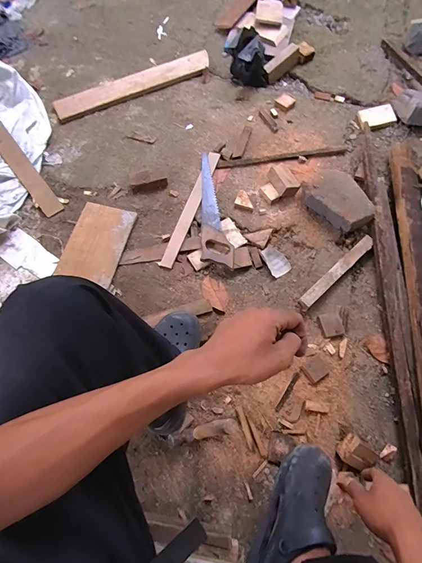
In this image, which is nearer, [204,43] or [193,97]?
[193,97]

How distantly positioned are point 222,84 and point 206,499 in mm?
1376

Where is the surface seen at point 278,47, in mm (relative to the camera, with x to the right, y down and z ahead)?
(280, -972, 1335)

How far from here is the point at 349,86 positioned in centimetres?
124.3

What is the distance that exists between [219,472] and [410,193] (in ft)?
2.993

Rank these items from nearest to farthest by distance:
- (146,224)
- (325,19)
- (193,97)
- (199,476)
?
(199,476), (146,224), (193,97), (325,19)

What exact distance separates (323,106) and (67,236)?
1.017 meters

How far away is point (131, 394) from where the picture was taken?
0.290m

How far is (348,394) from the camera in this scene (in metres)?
0.776

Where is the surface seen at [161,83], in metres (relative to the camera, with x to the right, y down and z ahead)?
(-0.193, -0.770, 1.246)

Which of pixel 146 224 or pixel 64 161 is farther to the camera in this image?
pixel 64 161

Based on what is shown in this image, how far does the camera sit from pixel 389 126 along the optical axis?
111.2cm

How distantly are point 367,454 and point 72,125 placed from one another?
1.363 m

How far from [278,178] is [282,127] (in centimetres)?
29.0

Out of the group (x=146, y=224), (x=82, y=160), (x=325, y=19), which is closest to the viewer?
(x=146, y=224)

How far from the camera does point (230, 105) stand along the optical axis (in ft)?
3.940

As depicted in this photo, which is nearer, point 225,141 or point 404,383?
point 404,383

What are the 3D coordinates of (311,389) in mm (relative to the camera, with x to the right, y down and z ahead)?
(245, 262, 779)

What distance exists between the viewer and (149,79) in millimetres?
1237

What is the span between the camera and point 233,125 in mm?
1140

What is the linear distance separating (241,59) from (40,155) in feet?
2.568

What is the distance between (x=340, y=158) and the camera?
1.072m

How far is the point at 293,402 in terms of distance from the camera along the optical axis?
0.775m
